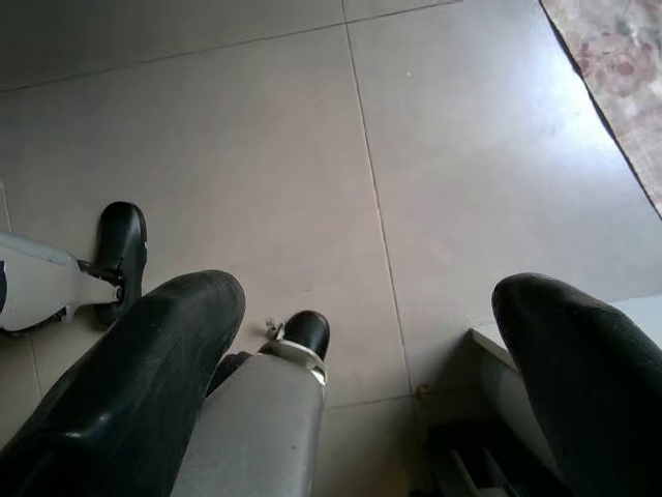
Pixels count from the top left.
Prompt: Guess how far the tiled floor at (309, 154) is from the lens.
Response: 649 mm

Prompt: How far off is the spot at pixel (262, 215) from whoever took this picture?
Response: 651 mm

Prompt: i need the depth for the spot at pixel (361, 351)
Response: 642 mm

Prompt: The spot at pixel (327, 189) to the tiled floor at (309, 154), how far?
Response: 62 mm

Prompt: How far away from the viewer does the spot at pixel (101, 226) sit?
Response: 644 mm

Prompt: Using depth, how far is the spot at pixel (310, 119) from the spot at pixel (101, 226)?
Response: 365 mm

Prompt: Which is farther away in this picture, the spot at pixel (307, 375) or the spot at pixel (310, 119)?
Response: the spot at pixel (310, 119)

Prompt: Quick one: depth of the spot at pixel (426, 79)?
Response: 642 mm

